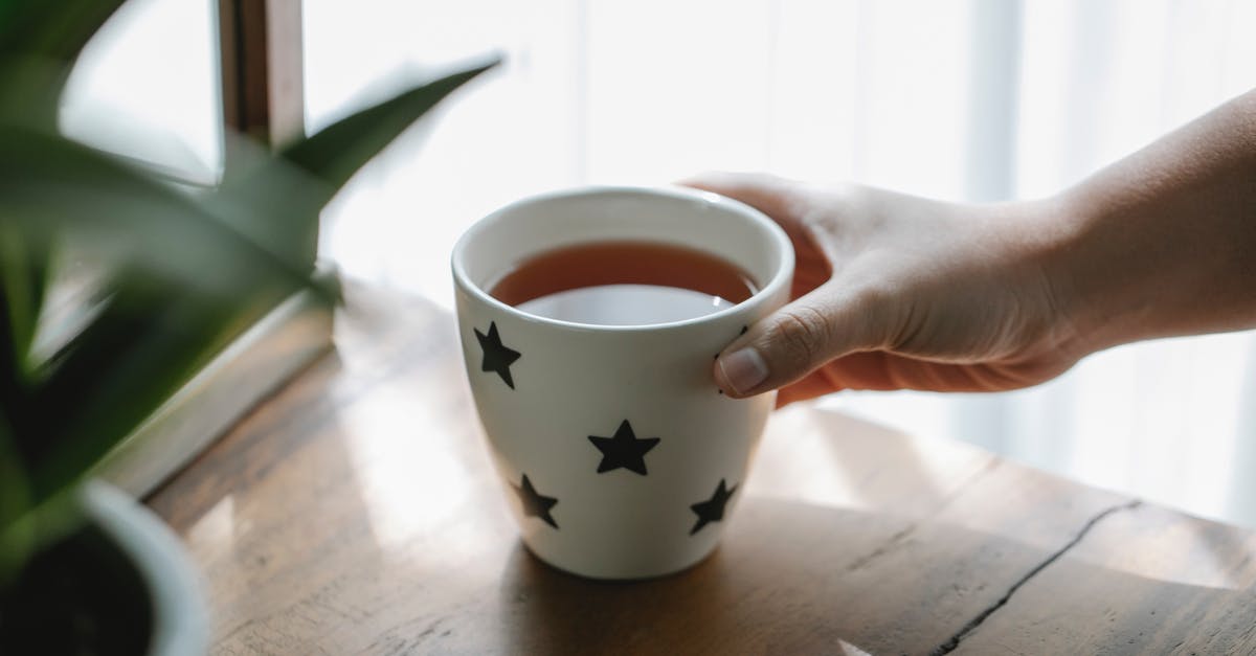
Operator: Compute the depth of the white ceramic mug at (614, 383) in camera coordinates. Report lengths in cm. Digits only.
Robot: 46.0
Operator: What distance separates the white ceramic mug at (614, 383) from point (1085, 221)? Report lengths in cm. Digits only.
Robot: 16.3
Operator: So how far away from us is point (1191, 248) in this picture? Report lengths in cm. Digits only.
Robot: 53.6
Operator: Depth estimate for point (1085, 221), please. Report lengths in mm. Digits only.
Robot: 543
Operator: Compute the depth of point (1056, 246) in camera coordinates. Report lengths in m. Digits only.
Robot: 0.545
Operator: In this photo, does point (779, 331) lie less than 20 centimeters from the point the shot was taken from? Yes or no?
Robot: No.
